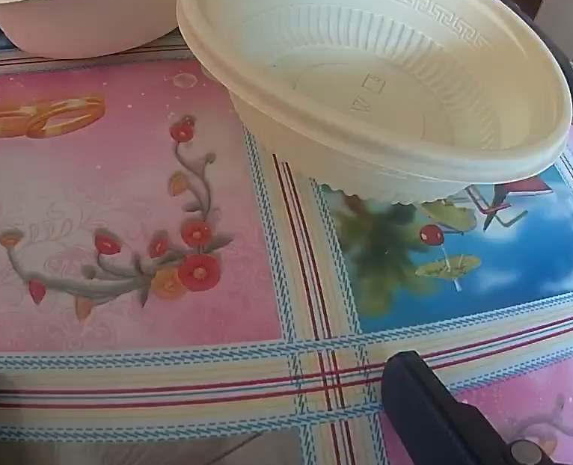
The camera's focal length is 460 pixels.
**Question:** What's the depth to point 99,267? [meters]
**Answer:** 0.122 meters

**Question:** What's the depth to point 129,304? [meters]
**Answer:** 0.118 meters

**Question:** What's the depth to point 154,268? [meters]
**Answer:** 0.125 meters

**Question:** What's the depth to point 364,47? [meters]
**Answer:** 0.200 meters

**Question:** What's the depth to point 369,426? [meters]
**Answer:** 0.111 meters

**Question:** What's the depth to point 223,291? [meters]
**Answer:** 0.125 meters

